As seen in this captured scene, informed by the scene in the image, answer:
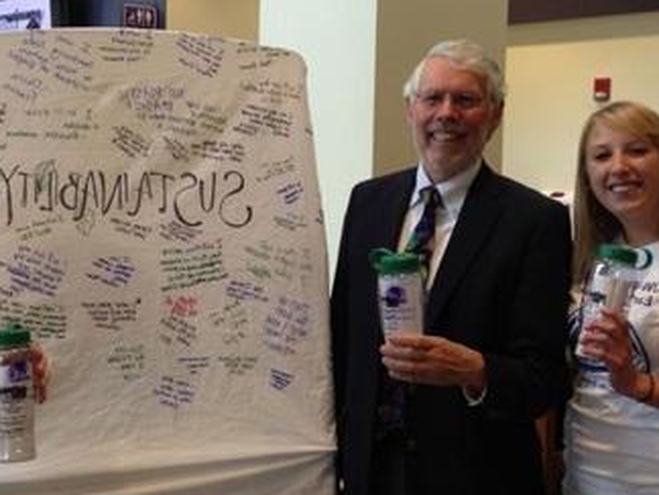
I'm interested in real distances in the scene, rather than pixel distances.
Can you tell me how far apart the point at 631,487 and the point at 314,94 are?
57.1 inches

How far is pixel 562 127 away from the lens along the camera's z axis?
8221 millimetres

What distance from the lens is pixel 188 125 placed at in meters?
2.05

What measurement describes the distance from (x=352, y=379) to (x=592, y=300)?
453 mm

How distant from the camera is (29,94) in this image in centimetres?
195

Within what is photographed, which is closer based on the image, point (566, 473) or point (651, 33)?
point (566, 473)

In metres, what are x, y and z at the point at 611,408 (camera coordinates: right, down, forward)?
(0.50, 0.29, 1.94)

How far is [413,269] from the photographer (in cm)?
162

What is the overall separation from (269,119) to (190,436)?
2.09 feet

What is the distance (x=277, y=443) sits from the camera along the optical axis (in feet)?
6.49

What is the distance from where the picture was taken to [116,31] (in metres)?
2.00

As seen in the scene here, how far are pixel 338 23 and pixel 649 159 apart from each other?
117 centimetres

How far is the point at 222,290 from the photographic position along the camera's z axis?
202 centimetres

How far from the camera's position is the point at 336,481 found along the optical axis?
2.01 meters

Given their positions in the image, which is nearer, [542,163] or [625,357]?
[625,357]

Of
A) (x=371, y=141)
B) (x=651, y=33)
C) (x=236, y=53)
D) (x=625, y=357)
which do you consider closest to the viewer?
(x=625, y=357)

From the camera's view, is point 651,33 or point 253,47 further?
point 651,33

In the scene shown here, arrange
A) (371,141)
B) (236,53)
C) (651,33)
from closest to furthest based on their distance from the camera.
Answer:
(236,53) → (371,141) → (651,33)

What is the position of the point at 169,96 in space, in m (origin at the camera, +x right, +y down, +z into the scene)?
(-0.30, -0.29, 2.04)

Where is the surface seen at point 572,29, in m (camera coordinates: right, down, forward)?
(1.76, -1.58, 7.99)

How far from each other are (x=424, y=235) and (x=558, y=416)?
0.88 meters

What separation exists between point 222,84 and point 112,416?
672 mm

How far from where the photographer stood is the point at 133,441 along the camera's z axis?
1.92 m
